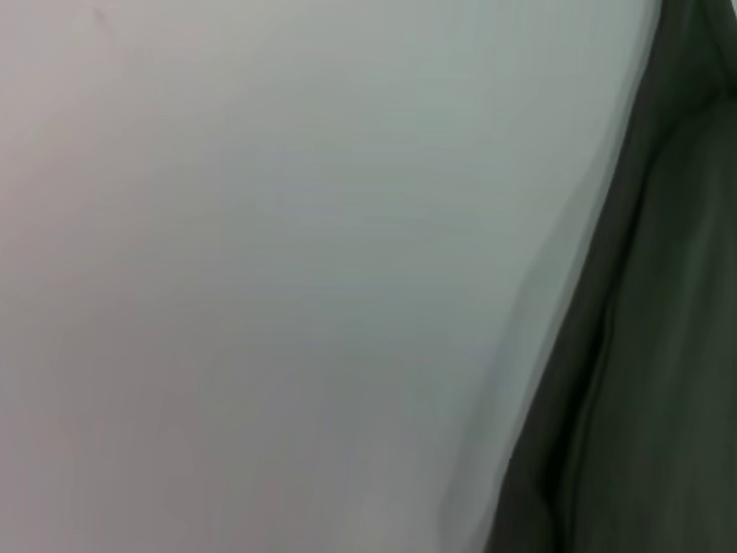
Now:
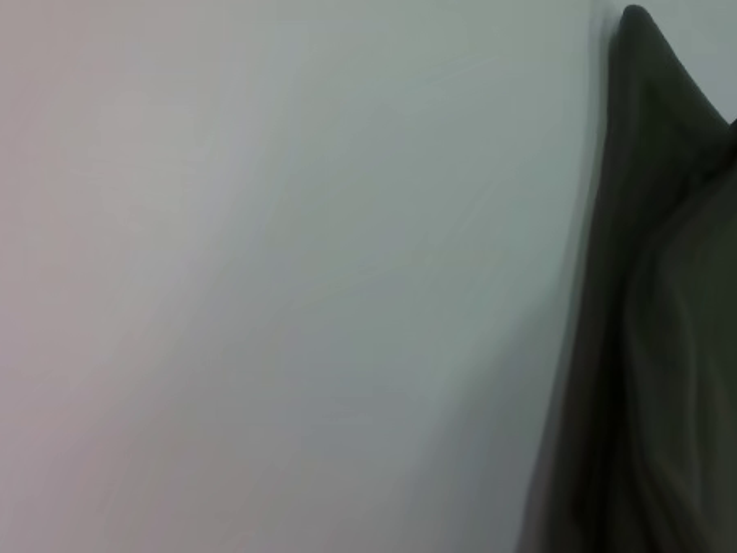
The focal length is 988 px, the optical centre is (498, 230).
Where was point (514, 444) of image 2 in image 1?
[546, 266]
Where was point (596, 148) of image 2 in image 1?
[644, 41]
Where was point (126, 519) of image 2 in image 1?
[247, 195]
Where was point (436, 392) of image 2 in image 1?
[494, 196]
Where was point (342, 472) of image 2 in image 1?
[414, 230]
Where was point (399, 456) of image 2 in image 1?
[459, 236]
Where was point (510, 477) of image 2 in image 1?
[539, 292]
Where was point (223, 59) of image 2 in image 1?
out of view
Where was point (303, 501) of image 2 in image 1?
[382, 241]
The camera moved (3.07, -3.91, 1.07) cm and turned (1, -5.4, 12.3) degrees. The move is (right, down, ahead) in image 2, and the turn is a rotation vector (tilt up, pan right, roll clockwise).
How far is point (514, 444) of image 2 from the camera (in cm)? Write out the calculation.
Same point in image 1: (546, 266)
Lens distortion: small
Without the rotation = (546, 266) rotated by (-1, 5.4, -12.3) degrees = (648, 262)
Shift in y = 262 − 444 = -182 px
Pixels from centre = 262 − 230 = 32 px
Depth = (focal length × move down − pixels from centre × move ahead) / shift = (988 × (-3.91) − 32 × 1.07) / (-182) = (-3863.08 − 34.24) / (-182) = -3897.32 / (-182) = 21.4 cm
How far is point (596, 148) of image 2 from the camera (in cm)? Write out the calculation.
Same point in image 1: (644, 41)
Lens distortion: small
Without the rotation = (644, 41) rotated by (-1, 5.4, -12.3) degrees = (697, 19)
Shift in y = 19 − 148 = -129 px
Pixels from centre = 19 − 230 = -211 px
Depth = (focal length × move down − pixels from centre × move ahead) / shift = (988 × (-3.91) − (-211) × 1.07) / (-129) = (-3863.08 − (-225.77)) / (-129) = -3637.31 / (-129) = 28.2 cm
